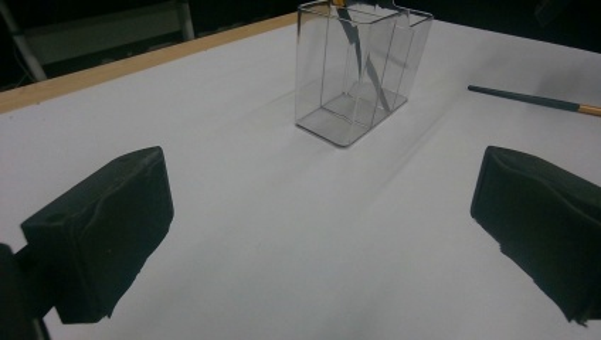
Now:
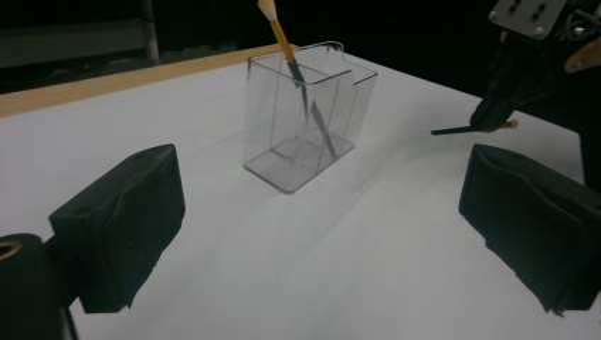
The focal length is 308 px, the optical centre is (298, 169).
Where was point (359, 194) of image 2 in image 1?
[417, 147]
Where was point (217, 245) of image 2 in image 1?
[278, 198]
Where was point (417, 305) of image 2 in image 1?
[492, 252]
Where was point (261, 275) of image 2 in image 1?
[325, 224]
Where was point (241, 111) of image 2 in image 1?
[287, 73]
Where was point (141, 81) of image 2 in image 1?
[185, 53]
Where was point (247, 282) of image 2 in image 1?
[312, 231]
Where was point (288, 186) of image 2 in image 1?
[343, 140]
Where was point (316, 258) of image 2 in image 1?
[379, 208]
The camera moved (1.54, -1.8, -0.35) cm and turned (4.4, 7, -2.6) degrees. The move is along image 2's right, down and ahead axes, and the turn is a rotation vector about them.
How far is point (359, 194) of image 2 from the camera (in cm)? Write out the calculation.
Match in image 1: (417, 147)
Lens distortion: small
With the camera's turn undone = (417, 147) rotated by (-4.4, -7, 2.6) degrees = (376, 175)
Shift in y = 175 - 194 = -19 px
Pixels from centre = 175 - 169 = 6 px
Depth = (focal length * move down - pixels from centre * move ahead) / shift = (308 * (-1.8) - 6 * (-0.35)) / (-19) = (-554.4 - (-2.1)) / (-19) = -552.3 / (-19) = 29.1 cm
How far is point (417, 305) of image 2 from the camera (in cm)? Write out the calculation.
Match in image 1: (492, 252)
Lens distortion: small
With the camera's turn undone = (492, 252) rotated by (-4.4, -7, 2.6) degrees = (443, 279)
Shift in x = 443 - 417 = 26 px
Pixels from centre = 443 - 298 = 145 px
Depth = (focal length * move right - pixels from centre * move ahead) / shift = (308 * 1.54 - 145 * (-0.35)) / 26 = (474.32 - (-50.75)) / 26 = 525.07 / 26 = 20.2 cm
